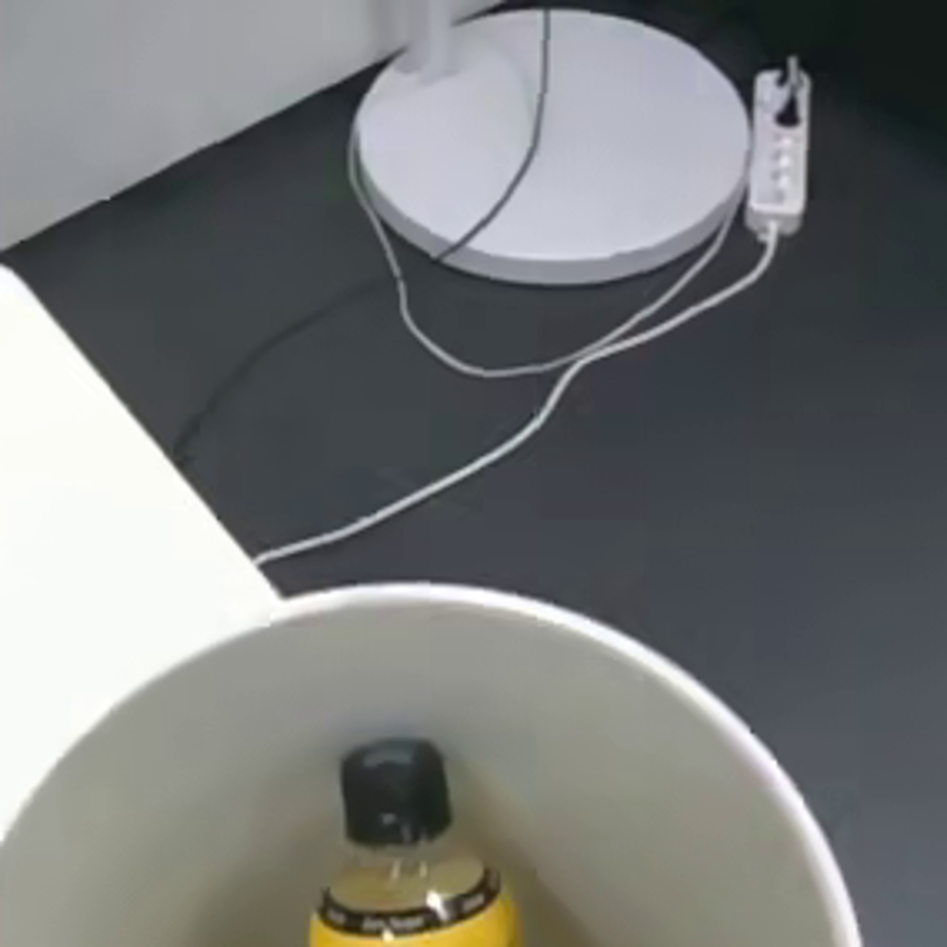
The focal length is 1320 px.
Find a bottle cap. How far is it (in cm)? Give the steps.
Location: (391, 795)
Endpoints: (341, 791), (448, 791)
Apparent span = 448 - 341 = 107 px
Real span ≈ 3.0 cm
Depth = focal length · real span / apparent span = 1320 · 3.0 / 107 = 37.0 cm
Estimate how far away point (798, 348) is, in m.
1.693
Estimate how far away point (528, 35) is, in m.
1.979
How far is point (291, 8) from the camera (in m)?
1.825
